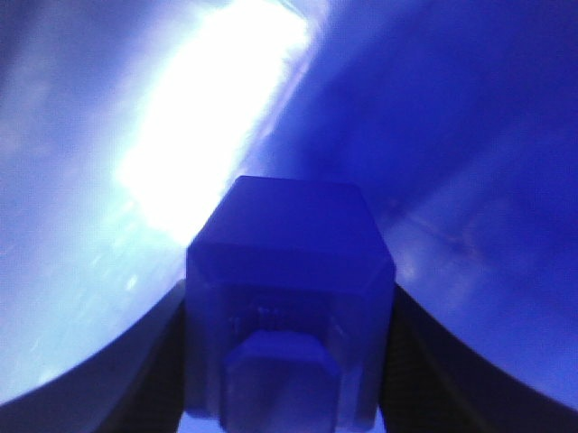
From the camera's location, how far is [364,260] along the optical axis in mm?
90

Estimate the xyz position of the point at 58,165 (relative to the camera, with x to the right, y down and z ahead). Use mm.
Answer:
(-96, -15, 188)

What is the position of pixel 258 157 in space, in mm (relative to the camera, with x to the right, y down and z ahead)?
(-12, -18, 180)

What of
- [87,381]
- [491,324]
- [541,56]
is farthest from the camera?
[491,324]

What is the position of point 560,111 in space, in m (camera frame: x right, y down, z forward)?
(0.100, -0.033, 0.165)

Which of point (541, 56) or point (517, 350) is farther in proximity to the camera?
point (517, 350)

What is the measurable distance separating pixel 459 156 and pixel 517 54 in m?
0.041

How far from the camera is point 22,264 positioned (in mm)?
197

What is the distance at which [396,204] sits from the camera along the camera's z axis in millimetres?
178

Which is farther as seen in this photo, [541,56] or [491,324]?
[491,324]

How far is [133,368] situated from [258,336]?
23 millimetres

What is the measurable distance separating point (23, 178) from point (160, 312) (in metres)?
0.130

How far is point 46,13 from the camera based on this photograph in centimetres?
17.6

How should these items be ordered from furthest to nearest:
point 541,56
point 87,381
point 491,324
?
point 491,324, point 541,56, point 87,381

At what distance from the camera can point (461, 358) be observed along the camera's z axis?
8.1cm

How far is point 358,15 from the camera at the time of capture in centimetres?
16.6

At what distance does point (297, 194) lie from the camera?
12.6 centimetres

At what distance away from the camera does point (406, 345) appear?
0.091 metres

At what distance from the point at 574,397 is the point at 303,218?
0.516ft

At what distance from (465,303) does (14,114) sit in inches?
7.88

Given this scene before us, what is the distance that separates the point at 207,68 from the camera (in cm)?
17.5
